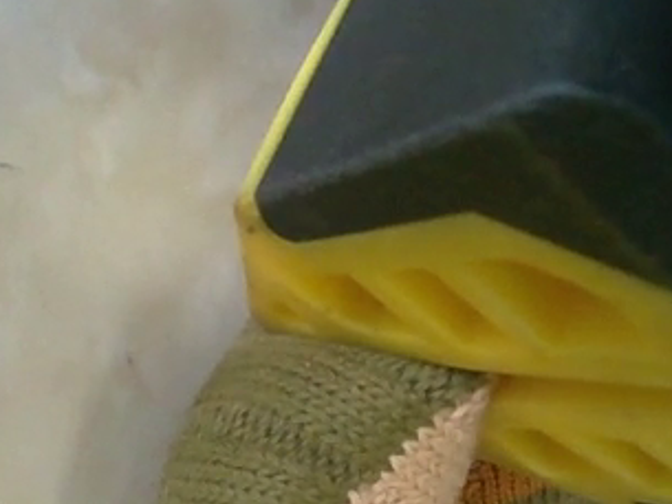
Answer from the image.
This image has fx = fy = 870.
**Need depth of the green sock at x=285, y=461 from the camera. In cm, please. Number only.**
8.0

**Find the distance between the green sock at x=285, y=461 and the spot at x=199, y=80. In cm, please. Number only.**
5.2

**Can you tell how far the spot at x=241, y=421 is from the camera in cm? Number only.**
8.4

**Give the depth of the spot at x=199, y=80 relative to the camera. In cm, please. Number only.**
11.0

